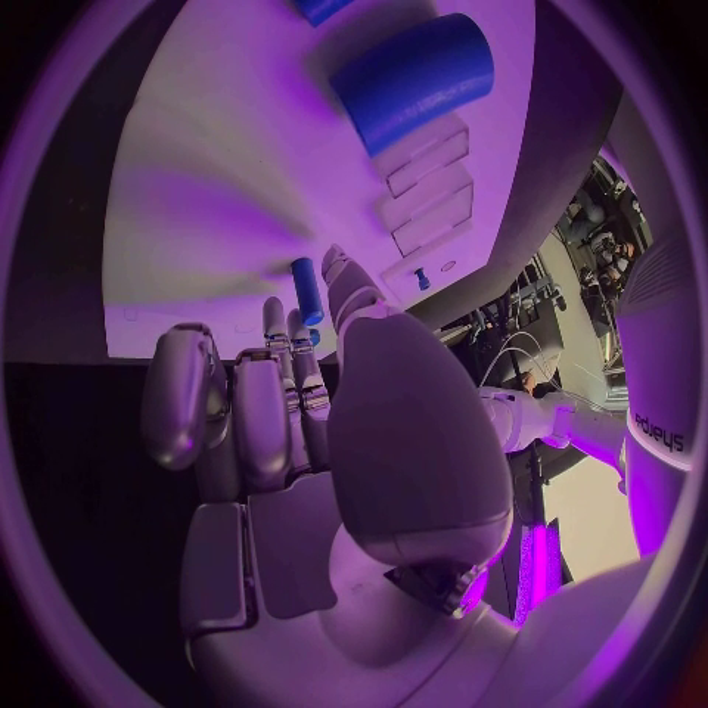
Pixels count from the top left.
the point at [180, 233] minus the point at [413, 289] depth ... -19.2 centimeters
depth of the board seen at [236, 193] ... 8.3 centimeters
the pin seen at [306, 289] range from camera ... 12.9 centimeters
